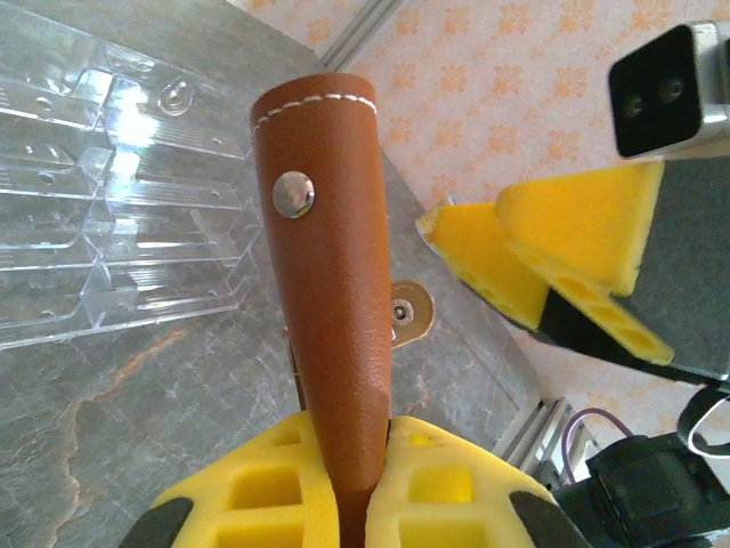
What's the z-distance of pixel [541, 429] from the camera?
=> 56.4 centimeters.
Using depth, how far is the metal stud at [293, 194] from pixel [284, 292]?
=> 1.5 centimeters.
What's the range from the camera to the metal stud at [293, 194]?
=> 6.3 centimeters.
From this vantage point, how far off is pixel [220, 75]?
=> 50.1 centimeters.
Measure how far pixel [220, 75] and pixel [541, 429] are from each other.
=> 57.3 centimeters.
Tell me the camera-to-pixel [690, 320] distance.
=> 10.7 centimeters.
